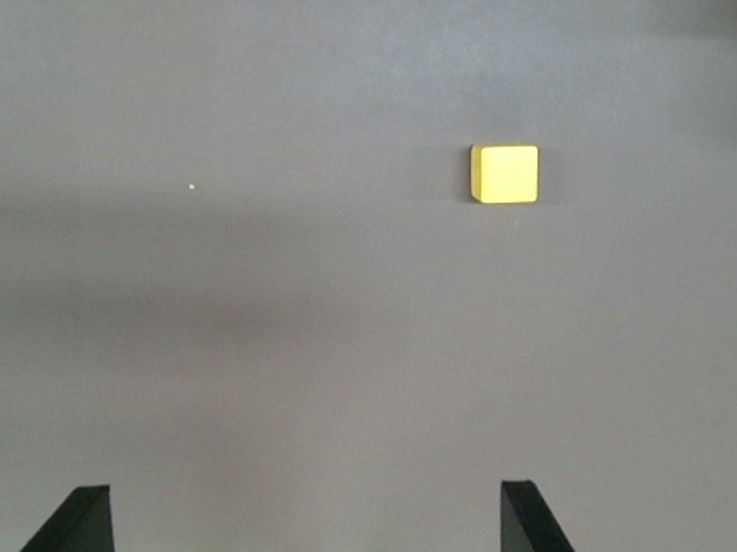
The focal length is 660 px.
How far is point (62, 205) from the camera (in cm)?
63.4
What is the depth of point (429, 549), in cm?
71.5
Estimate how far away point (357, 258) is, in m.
0.647
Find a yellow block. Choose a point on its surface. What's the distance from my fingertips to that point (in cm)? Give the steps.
Where the fingertips would meet: at (307, 494), depth ≈ 16.4 cm
Yellow block: at (504, 167), depth ≈ 58.8 cm
Forward = object depth − fingertip depth = 58.8 − 16.4 = 42.4 cm
Right of the fingertips ≈ 14.7 cm
Down from the fingertips ≈ -13.7 cm
Distance = √(forward² + right² + down²) = √(42.4² + 14.7² + (-13.7)²) = 46.9 cm
